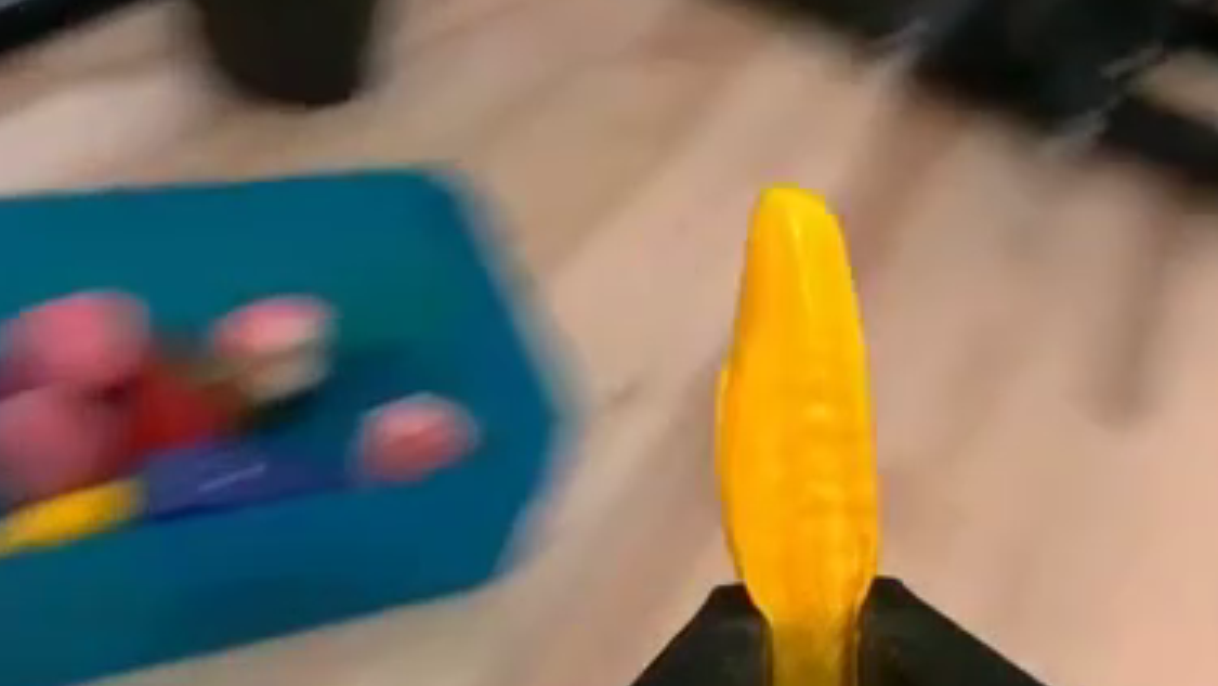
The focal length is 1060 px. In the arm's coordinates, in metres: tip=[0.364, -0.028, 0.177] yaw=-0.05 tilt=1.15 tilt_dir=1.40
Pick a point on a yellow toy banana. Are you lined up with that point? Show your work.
Yellow toy banana: pixel (800, 486)
Where the gripper would land if lowered vertically: (802, 629)
Error right in the picture ≈ -0.005 m
Error up in the picture ≈ 0.005 m
Picture right, in the arm's axes = (cos(yaw), sin(yaw)) = (cos(-0.05), sin(-0.05)) = (0.999, -0.050)
Picture up, in the arm's axes = (-sin(yaw), cos(yaw)) = (0.050, 0.999)
Move = error right * picture right + error up * picture up = -0.005 * (0.999, -0.050) + 0.005 * (0.050, 0.999) = (-0.005, 0.005) m
Target = tip + move = (0.364, -0.028) + (-0.005, 0.005) = (0.359, -0.023) m
Length of the move = sqrt((-0.005)^2 + 0.005^2) = 0.007 m
Lined up (within 0.02 m)? 0.007 < 0.02, so yes
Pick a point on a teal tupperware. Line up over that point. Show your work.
Teal tupperware: pixel (358, 554)
Where the gripper would land if lowered vertically: (802, 629)
Error right in the picture ≈ -0.067 m
Error up in the picture ≈ 0.110 m
Picture right, in the arm's axes = (cos(yaw), sin(yaw)) = (cos(-0.05), sin(-0.05)) = (0.999, -0.050)
Picture up, in the arm's axes = (-sin(yaw), cos(yaw)) = (0.050, 0.999)
Move = error right * picture right + error up * picture up = -0.067 * (0.999, -0.050) + 0.110 * (0.050, 0.999) = (-0.061, 0.113) m
Target = tip + move = (0.364, -0.028) + (-0.061, 0.113) = (0.303, 0.085) m
Length of the move = sqrt((-0.061)^2 + 0.113^2) = 0.128 m
Lined up already (within 0.02 m)? 0.128 >= 0.02, so no
